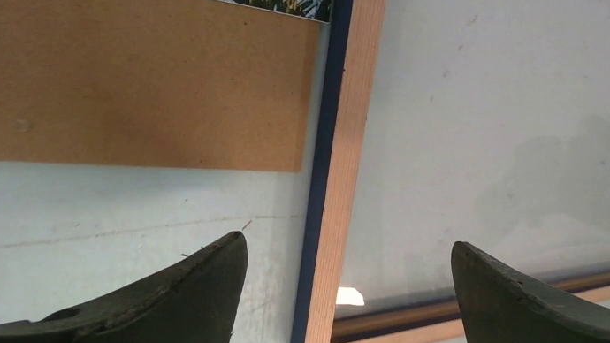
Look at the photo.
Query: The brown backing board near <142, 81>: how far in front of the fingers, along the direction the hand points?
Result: Roughly 0.043 metres
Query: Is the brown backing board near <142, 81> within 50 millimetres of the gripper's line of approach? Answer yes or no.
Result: No
